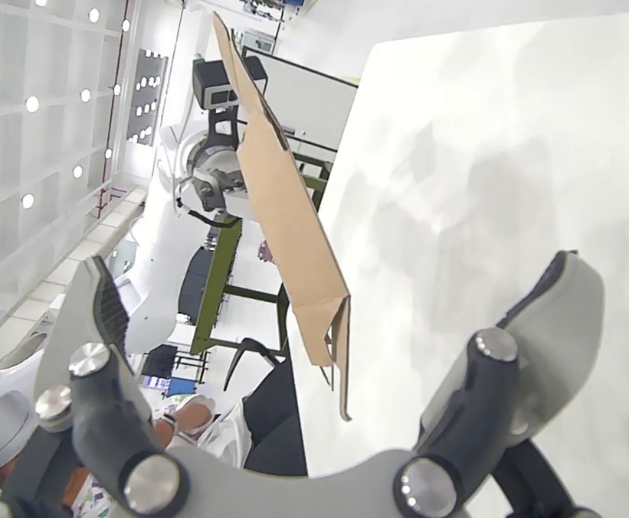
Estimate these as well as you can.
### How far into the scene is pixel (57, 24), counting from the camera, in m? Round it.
Around 4.57 m.

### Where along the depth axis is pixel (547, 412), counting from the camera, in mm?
76 mm.

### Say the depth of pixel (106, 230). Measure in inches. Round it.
It's 248 in away.

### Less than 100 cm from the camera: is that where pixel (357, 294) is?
yes

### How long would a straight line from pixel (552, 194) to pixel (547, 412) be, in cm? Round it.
~19 cm

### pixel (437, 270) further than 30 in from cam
no

